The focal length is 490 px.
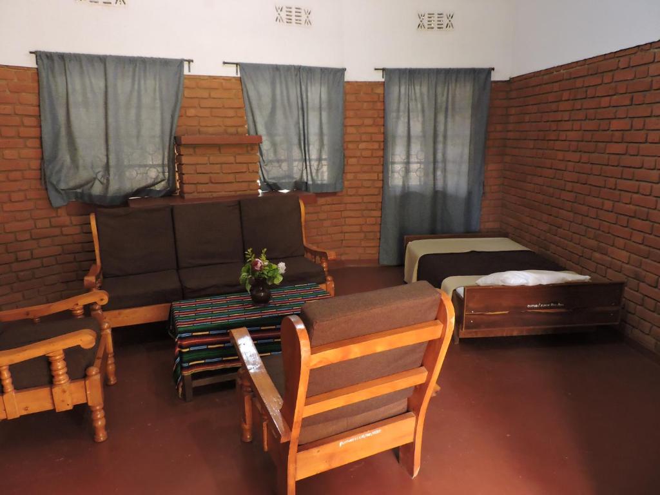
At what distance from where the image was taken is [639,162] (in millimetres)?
3467

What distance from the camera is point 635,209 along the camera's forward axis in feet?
11.5

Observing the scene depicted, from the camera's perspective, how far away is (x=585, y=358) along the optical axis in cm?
337

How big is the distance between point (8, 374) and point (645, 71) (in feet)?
13.9

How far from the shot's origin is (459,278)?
384 cm

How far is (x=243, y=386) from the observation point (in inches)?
94.0

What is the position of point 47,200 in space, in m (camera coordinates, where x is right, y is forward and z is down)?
(-2.47, 4.26, -0.41)

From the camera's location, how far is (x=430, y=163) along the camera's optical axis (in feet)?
17.4

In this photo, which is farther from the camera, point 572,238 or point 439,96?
point 439,96

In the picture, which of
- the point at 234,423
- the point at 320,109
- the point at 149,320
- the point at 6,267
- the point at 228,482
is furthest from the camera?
the point at 320,109

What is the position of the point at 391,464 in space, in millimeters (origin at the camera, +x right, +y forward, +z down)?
(293, 2322, 1032)

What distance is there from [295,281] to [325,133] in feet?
6.29

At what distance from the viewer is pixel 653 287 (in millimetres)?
3357

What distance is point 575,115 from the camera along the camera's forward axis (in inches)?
163

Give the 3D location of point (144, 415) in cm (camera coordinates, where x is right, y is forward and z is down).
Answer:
(-104, 273, 94)

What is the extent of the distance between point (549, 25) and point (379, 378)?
4.11m

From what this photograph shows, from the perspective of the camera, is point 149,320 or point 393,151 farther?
point 393,151

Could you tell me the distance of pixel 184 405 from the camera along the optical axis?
282 centimetres

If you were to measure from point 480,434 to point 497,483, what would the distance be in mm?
371

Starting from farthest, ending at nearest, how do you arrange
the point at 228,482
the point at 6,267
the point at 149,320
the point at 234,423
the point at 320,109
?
1. the point at 320,109
2. the point at 6,267
3. the point at 149,320
4. the point at 234,423
5. the point at 228,482

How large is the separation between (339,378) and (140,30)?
12.8 feet

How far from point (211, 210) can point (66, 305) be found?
1566mm

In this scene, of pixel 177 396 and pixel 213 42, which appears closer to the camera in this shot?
pixel 177 396
